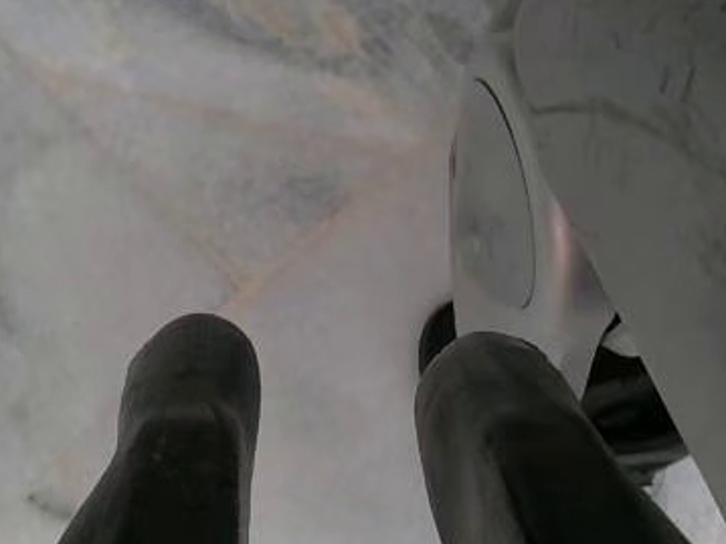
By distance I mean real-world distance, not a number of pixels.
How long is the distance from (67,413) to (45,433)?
0.80 inches

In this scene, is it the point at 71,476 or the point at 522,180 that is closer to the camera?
the point at 522,180

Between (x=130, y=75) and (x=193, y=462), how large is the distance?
514mm

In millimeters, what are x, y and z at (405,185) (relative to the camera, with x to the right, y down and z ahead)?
(27, -55, 537)

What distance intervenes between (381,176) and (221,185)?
4.07 inches

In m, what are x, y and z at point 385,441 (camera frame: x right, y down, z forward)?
(0.014, 0.109, 0.522)

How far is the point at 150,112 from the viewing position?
538 millimetres

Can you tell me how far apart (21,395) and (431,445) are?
19.32 inches

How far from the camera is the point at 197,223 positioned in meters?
0.533

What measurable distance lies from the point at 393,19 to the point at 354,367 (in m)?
0.226

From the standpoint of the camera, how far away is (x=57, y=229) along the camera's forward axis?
0.532 metres

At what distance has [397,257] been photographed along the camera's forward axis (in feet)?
1.746

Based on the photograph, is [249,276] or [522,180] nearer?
[522,180]

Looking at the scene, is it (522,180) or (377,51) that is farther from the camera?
(377,51)

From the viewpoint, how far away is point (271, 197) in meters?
0.535

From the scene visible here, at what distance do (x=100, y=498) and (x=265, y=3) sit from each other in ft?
1.705

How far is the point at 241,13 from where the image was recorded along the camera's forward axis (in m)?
0.545

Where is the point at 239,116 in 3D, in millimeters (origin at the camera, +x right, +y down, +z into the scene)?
(-80, -101, 539)

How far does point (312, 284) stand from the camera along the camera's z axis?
53.0cm

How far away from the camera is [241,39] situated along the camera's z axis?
1.783 ft

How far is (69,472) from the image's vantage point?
0.520m
